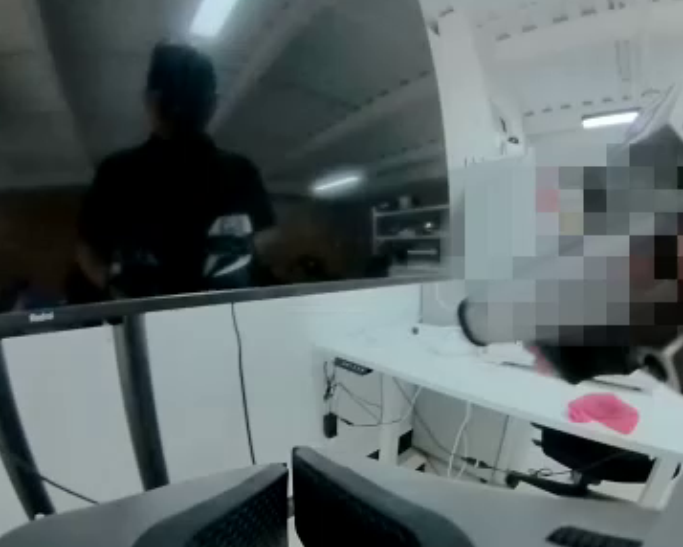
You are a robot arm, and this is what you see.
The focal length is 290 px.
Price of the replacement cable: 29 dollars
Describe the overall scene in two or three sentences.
This is an indoor workspace with a large, switched-off display on a stand, its glossy surface reflecting a person and ceiling lights. To the right there is a desk with a cloth-like item on it and loose cables underneath. Part of the right side is pixelated, and two dark gripper fingers show at the bottom.

how far away is the surface at (261, 140) from the camera in this shot
Report lengths in cm. Roughly is fine. Return JSON.
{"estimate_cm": 31}

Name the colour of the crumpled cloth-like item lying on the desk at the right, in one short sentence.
It is pink.

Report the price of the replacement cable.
29 dollars

what is the distance from camera to the surface at (450, 350) minus the distance to the large dark screen at (85, 113)
Report lengths in cm. Roughly is fine. Return JSON.
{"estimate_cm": 73}

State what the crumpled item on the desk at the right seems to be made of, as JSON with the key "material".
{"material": "fabric"}

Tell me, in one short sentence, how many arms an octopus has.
An octopus has eight arms.

